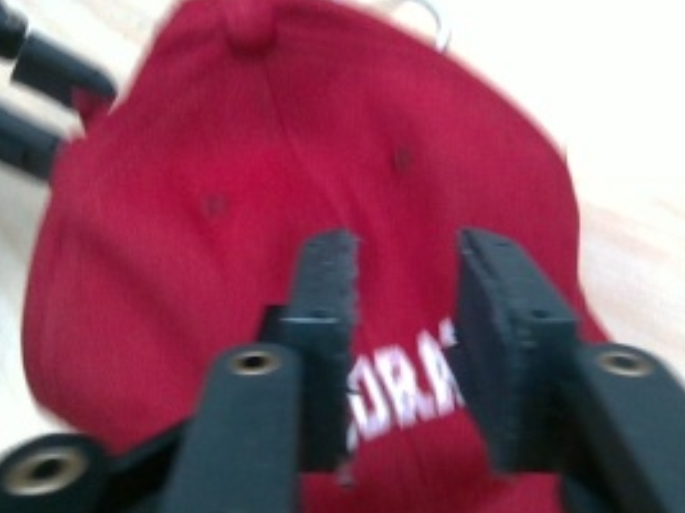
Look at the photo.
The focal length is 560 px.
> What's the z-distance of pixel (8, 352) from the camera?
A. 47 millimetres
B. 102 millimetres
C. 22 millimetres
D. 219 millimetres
D. 219 millimetres
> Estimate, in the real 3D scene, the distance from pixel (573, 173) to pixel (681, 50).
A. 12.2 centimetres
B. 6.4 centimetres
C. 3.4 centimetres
A. 12.2 centimetres
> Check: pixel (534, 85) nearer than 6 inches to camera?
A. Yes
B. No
B. No
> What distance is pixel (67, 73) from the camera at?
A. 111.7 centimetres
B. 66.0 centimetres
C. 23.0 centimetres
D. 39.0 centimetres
C. 23.0 centimetres
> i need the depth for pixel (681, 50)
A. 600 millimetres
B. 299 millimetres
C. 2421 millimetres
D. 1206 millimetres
B. 299 millimetres
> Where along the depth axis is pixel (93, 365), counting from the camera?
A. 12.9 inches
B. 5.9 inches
B. 5.9 inches
